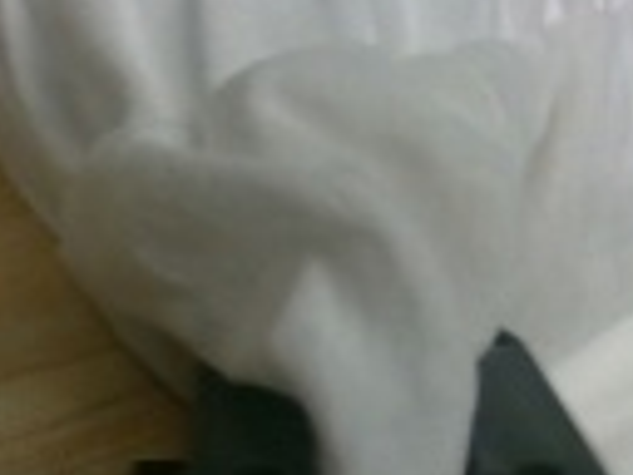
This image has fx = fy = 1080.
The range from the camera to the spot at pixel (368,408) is 0.083 meters.
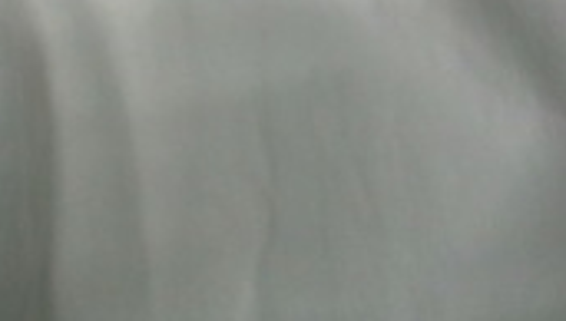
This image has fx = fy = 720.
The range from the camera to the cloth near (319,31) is 0.110 meters.
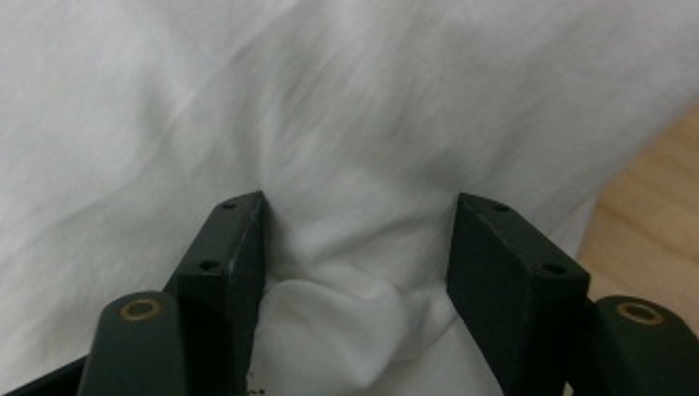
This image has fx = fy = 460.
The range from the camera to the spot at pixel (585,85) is 0.100 meters.
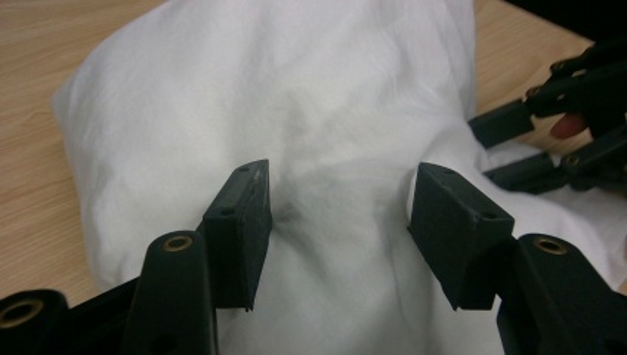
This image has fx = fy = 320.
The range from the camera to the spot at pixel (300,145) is 0.118 meters.
